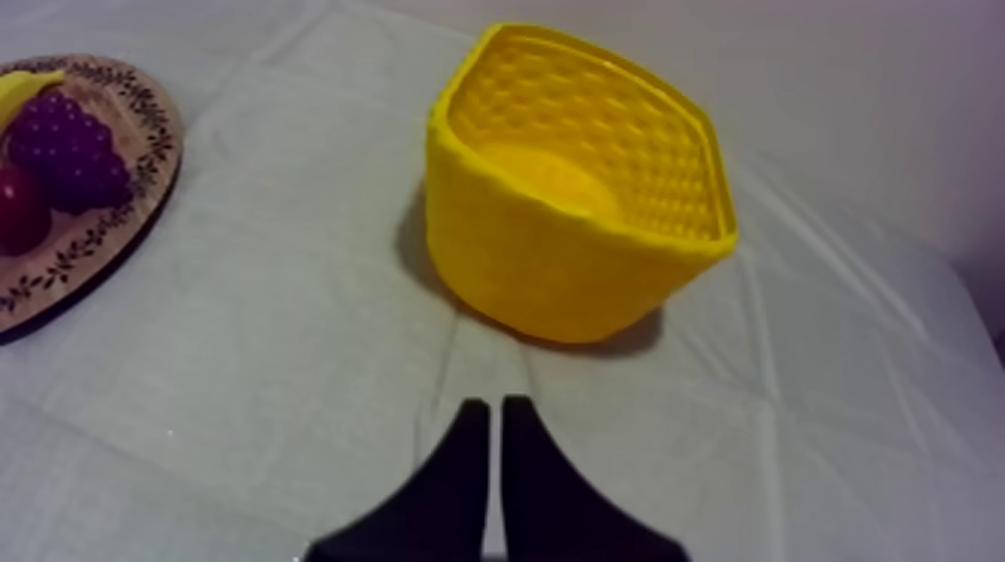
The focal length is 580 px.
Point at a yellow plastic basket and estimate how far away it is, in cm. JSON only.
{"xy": [581, 218], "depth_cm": 26.1}
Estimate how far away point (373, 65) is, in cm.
48.7
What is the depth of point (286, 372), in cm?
27.5
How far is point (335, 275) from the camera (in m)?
0.326
